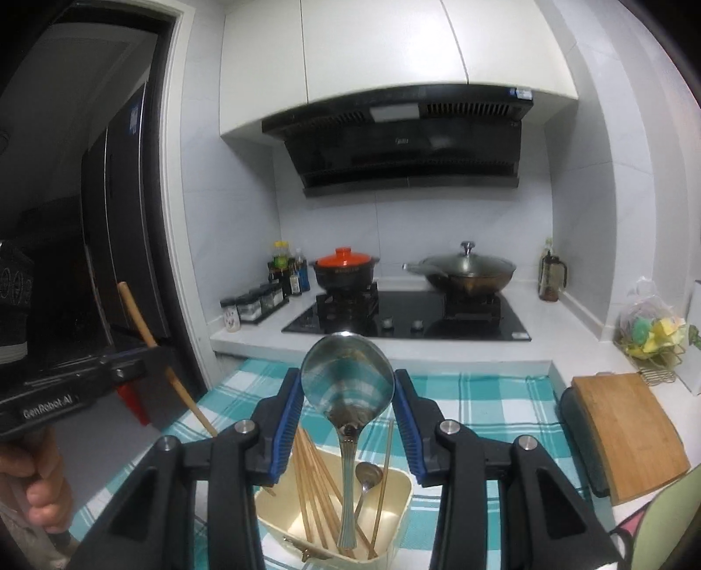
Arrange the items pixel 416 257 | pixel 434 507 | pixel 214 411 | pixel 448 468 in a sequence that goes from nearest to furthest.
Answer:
pixel 448 468 < pixel 434 507 < pixel 214 411 < pixel 416 257

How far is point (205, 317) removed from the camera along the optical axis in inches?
32.17

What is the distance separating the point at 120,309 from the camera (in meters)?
0.98

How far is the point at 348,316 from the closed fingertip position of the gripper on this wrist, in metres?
0.76

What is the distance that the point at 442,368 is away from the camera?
0.60 meters

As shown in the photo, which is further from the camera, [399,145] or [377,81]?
[399,145]

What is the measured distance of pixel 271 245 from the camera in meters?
1.18

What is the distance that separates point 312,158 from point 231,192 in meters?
0.33

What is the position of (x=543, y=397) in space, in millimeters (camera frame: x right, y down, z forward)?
(445, 213, 460)

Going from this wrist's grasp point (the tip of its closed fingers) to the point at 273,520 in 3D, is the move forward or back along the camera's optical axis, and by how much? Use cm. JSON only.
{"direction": "forward", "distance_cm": 12.6}

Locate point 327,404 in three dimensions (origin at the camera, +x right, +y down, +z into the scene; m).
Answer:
(-0.008, 0.043, 0.109)

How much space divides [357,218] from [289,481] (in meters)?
1.04

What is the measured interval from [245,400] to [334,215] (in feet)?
2.82

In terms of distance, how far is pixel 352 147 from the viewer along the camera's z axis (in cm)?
86.0

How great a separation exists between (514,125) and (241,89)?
3.181 feet

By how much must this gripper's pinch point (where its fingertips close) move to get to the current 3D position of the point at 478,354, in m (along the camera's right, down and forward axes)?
(0.319, 0.088, 0.458)

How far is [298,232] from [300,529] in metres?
1.17

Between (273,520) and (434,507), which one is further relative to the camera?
(434,507)

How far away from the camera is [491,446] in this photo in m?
0.07

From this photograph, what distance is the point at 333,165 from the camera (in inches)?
36.59

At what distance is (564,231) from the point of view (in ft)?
2.42

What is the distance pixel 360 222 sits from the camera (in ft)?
3.70

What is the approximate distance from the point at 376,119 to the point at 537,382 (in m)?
0.92

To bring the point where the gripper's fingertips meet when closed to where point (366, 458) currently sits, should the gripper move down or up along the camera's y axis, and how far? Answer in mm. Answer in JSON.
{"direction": "down", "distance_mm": 233}

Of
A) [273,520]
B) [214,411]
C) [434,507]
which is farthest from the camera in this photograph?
[214,411]

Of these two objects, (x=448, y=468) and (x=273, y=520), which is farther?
(x=273, y=520)

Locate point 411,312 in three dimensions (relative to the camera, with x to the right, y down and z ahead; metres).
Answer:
(0.213, 0.031, 0.867)
